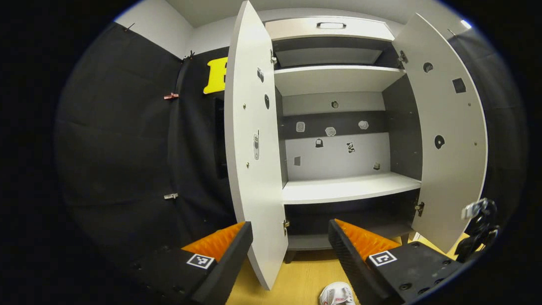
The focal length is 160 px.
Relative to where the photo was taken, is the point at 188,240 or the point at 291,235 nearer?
the point at 291,235

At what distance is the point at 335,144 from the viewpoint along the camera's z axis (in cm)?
67.2

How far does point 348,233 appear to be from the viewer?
0.109 metres

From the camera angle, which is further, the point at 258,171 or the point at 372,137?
the point at 372,137

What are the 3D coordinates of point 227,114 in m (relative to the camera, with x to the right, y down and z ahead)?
(-0.062, -0.058, 0.210)

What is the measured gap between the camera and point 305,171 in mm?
710

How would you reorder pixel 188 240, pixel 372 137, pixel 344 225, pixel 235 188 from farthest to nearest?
pixel 188 240
pixel 372 137
pixel 235 188
pixel 344 225

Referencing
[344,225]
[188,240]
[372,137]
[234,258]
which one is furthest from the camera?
[188,240]

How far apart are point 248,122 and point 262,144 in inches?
3.02

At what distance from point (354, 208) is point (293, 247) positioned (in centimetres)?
38.9

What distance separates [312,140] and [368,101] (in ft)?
1.170

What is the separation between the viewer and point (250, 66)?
271 mm

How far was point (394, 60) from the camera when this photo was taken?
1.223ft

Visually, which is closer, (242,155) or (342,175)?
(242,155)

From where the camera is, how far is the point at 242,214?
0.209 meters

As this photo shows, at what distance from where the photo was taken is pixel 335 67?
0.419 metres

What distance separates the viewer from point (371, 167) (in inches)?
25.07

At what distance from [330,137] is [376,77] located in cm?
36.6

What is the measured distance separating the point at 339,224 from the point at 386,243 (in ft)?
0.183

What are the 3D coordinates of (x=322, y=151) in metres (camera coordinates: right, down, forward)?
(0.230, -0.006, 0.687)

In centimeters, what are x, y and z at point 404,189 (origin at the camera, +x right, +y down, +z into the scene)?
(40.5, 13.4, 34.7)

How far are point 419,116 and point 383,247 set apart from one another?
510 millimetres

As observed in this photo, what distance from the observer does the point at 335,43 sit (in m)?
0.449
